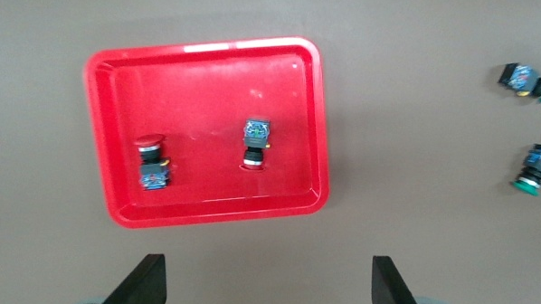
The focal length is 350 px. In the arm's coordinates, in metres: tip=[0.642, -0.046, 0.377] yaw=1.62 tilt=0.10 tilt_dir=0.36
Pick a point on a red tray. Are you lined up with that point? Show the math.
Red tray: at (204, 49)
Where the gripper would land: (277, 125)
Error right in the image: about -0.098 m
Error up in the image: about 0.115 m
Image right, in the arm's axes = (cos(yaw), sin(yaw)) = (cos(1.62), sin(1.62)) = (-0.049, 0.999)
Image up, in the arm's axes = (-sin(yaw), cos(yaw)) = (-0.999, -0.049)
Move = error right * image right + error up * image up = -0.098 * (-0.049, 0.999) + 0.115 * (-0.999, -0.049) = (-0.110, -0.104) m
New position = tip + move = (0.642, -0.046) + (-0.110, -0.104) = (0.532, -0.150) m
Length of the move = sqrt((-0.110)^2 + (-0.104)^2) = 0.151 m
Lined up (within 0.02 m)? 0.151 >= 0.02, so no
